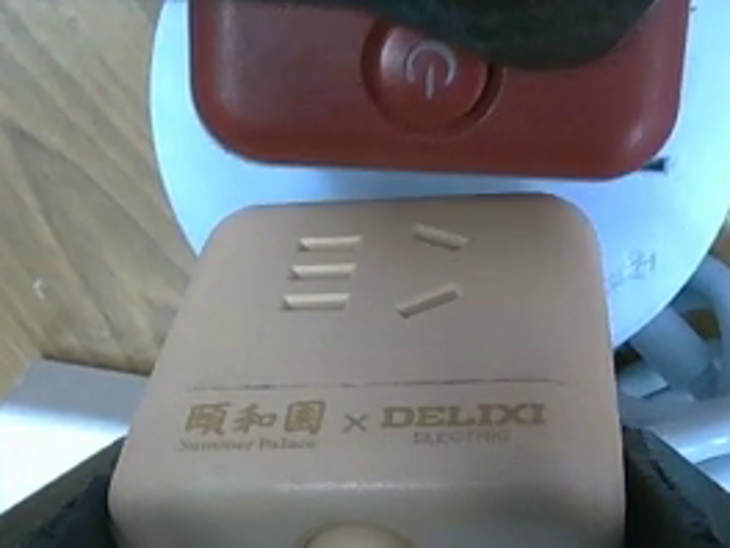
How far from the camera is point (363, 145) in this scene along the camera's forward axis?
12.6 centimetres

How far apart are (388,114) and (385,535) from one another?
0.05 metres

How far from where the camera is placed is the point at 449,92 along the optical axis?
123 mm

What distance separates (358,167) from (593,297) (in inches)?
1.29

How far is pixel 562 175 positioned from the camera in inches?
5.06

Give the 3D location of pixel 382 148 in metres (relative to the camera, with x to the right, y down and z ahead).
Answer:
(0.002, -0.014, 0.126)

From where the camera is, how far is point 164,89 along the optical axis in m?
0.18

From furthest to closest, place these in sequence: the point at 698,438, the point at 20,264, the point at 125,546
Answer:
the point at 20,264
the point at 698,438
the point at 125,546

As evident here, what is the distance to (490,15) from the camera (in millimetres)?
100

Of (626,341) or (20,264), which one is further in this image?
(20,264)

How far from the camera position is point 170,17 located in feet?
0.57

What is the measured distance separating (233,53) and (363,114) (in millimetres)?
16

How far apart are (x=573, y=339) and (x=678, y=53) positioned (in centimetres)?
3.4

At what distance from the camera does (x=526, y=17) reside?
100 mm

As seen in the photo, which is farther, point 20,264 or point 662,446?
point 20,264

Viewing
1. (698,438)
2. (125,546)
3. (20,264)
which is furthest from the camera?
(20,264)

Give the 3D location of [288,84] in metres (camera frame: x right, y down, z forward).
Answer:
(-0.008, -0.021, 0.124)

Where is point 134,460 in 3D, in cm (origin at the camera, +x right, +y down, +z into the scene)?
(-2.5, 2.0, 11.8)

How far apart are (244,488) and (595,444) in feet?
0.12

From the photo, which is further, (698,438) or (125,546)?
(698,438)

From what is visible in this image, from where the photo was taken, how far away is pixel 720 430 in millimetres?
187

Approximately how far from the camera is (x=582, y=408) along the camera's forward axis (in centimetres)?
11.6
